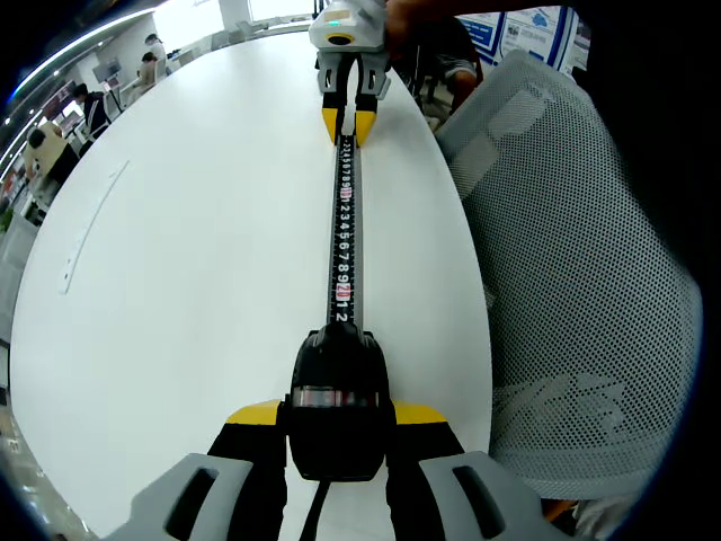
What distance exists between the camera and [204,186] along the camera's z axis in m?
0.249

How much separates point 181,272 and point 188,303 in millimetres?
39

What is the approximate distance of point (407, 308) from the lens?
0.189 m

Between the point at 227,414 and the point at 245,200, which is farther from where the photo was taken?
the point at 245,200

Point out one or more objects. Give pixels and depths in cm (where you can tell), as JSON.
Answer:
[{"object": "mesh chair", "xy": [563, 293]}, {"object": "case", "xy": [337, 390], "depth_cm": 8.9}, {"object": "blade", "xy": [344, 224], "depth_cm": 21.3}]

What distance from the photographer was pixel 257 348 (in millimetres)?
177

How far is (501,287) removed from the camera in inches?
8.25

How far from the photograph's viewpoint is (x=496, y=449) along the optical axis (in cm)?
15.3

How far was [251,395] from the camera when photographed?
0.163 m

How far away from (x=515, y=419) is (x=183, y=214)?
0.419 metres

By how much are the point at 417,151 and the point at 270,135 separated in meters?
0.205

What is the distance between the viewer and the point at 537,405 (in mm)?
137

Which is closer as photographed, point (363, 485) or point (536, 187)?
point (363, 485)

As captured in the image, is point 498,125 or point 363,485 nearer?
point 363,485

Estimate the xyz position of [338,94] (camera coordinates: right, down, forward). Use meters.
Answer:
(-0.015, -0.231, 0.220)

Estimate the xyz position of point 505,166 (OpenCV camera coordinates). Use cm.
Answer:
(17.7, -13.7, 20.7)

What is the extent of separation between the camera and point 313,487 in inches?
5.33

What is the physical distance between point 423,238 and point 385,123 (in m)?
0.206
